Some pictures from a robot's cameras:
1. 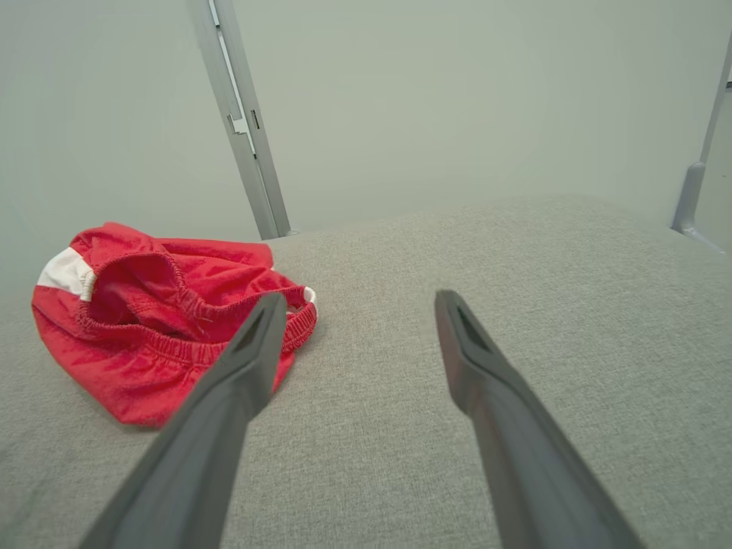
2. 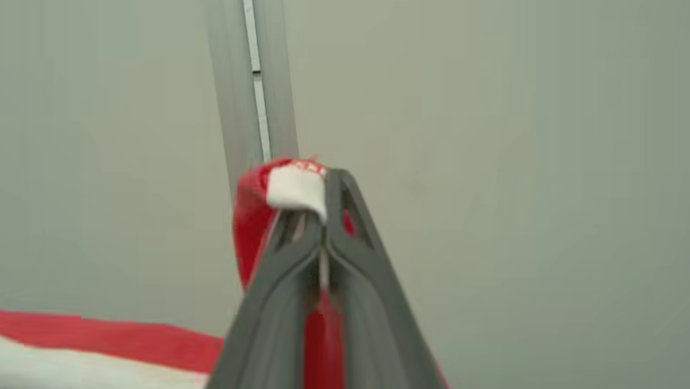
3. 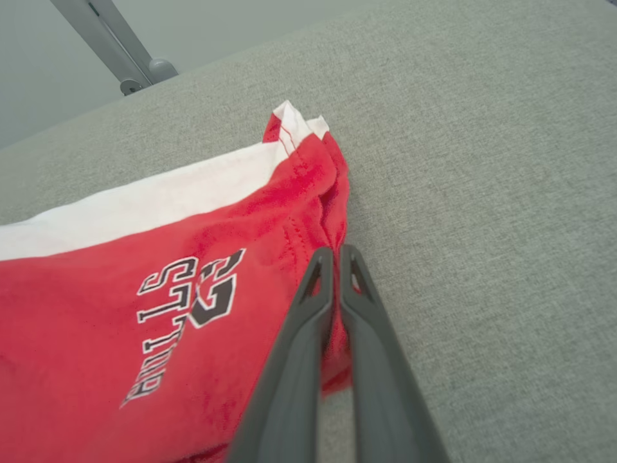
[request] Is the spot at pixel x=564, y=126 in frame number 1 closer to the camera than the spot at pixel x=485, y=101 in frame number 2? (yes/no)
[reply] No.
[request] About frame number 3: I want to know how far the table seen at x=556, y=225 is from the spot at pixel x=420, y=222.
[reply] 6.0 cm.
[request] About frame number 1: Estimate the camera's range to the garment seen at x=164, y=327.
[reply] 26.9 cm.
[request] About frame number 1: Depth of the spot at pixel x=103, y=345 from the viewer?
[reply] 26.0 cm.
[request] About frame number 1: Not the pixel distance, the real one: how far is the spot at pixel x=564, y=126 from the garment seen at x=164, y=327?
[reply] 84.7 cm.
